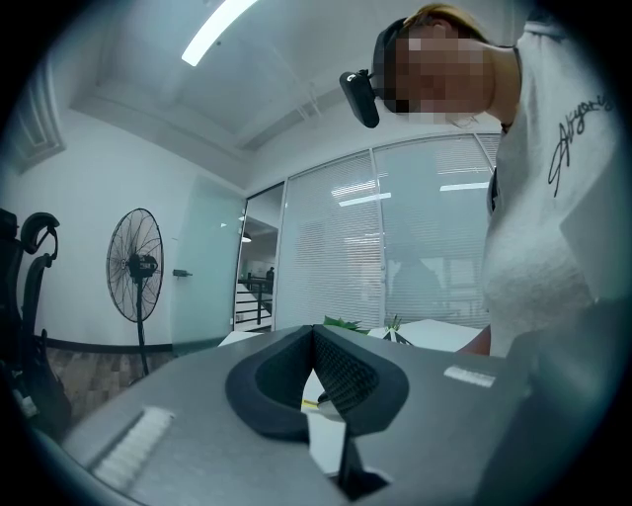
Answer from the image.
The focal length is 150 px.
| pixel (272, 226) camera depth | 1.94 meters |
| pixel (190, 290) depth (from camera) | 1.53 meters |
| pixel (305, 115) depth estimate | 1.60 meters |
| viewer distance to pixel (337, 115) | 1.66 meters |
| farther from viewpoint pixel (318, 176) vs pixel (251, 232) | pixel (251, 232) |
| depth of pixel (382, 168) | 1.23 meters |
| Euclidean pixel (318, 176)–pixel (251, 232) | 1.32 meters |
